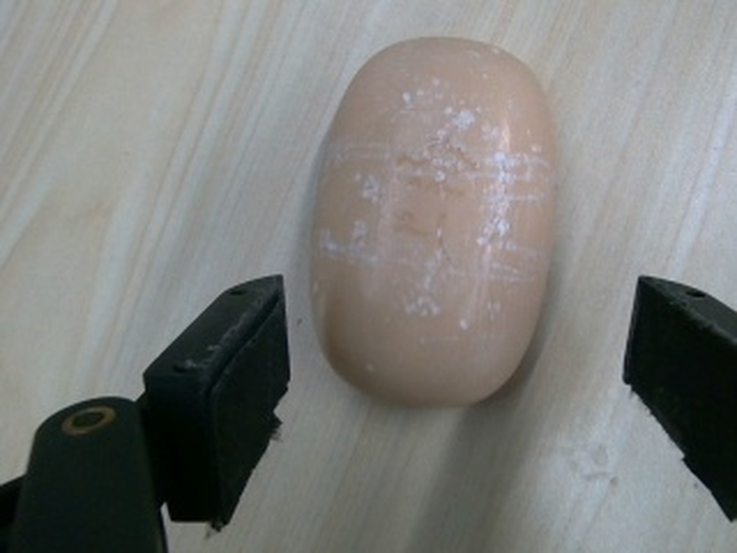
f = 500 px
Depth-wise, point (31, 231) or point (666, 355): which comes first?
A) point (31, 231) B) point (666, 355)
-> B)
What is the distance between the camera and point (413, 91)?
A) 2 inches B) 18 inches C) 9 inches D) 5 inches
-> D)
Roughly how far is point (413, 91) from point (650, 220) in the actual scene?
A) 3 inches B) 2 inches
-> A)
How far is point (666, 355) from point (622, 162)?
A) 3 inches B) 1 inch
-> A)
What's the camera's distance to point (528, 365)?
A) 3 inches B) 5 inches
-> B)
distance from camera to point (650, 220)?
A) 10 inches B) 3 inches C) 5 inches D) 1 inch
-> C)
